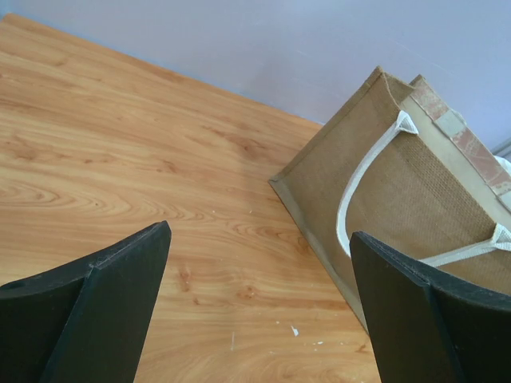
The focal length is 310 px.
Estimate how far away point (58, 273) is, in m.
0.086
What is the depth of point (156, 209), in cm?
43.4
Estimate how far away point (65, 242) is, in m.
0.357
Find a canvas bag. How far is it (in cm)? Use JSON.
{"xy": [396, 169], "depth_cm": 36.8}
